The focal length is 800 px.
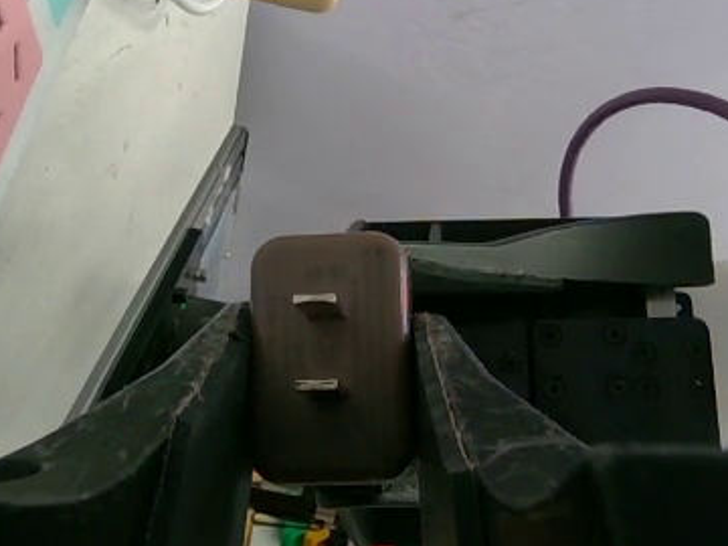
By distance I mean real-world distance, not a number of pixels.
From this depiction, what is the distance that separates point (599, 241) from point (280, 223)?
629 mm

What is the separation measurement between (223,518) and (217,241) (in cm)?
61.3

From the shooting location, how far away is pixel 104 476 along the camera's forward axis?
7.4cm

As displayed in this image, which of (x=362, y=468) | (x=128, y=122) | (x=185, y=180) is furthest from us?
(x=185, y=180)

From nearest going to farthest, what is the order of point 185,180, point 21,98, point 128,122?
point 21,98, point 128,122, point 185,180

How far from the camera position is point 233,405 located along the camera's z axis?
0.126m

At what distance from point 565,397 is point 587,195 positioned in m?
0.579

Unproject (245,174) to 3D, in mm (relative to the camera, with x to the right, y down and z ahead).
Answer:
(-118, -98, 790)

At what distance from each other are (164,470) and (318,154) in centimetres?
70.5

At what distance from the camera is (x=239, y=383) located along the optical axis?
129mm

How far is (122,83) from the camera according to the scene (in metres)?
0.337

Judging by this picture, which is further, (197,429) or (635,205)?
(635,205)

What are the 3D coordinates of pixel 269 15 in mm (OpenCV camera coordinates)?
(-84, -231, 701)

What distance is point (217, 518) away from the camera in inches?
4.55

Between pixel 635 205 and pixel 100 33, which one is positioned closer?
pixel 100 33

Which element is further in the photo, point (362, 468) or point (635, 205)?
point (635, 205)

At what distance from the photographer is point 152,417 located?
0.303 ft

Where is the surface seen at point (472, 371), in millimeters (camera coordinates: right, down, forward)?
(15, 13, 109)

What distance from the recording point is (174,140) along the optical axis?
471mm

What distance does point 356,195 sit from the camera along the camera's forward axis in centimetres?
80.1

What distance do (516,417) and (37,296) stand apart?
0.239m

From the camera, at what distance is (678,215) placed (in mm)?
221

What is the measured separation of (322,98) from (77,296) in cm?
44.9
